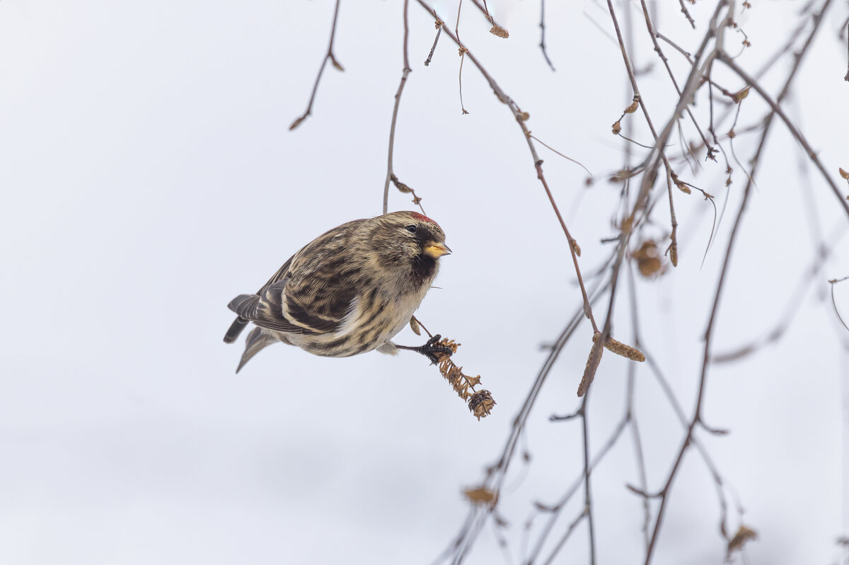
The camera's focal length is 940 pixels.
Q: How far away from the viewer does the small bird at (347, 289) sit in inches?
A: 15.3
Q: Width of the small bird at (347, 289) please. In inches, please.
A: 2.1
